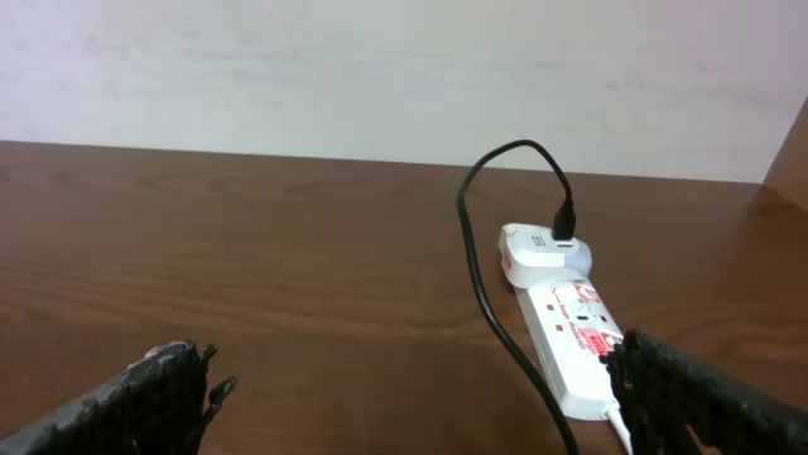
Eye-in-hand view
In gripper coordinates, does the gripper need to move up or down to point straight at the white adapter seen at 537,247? down
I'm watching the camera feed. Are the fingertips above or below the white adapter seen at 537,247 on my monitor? below
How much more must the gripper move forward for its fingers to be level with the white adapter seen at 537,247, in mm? about 236 mm
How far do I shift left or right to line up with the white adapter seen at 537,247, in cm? right by 11.4 cm
